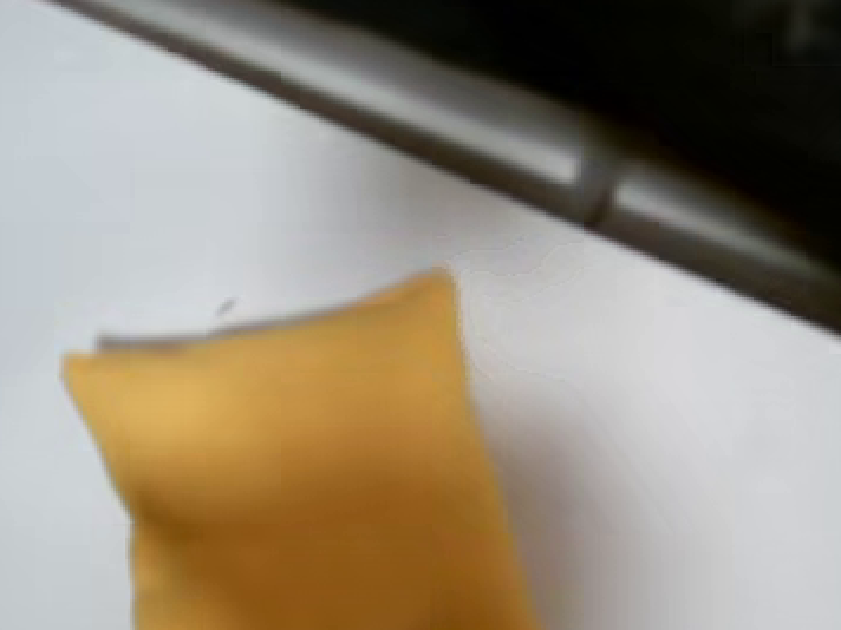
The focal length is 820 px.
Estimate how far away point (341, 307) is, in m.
0.193
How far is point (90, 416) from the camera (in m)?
0.185
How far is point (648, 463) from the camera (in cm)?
19.2
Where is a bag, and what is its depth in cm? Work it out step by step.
Position in the image: (303, 503)
Edges: (133, 543), (491, 465)
Apparent size = sqrt((491 - 133)^2 + (543 - 465)^2) = 366 px
True size ≈ 8.1 cm
Depth = focal length * true size / apparent size = 820 * 8.1 / 366 = 18.1 cm
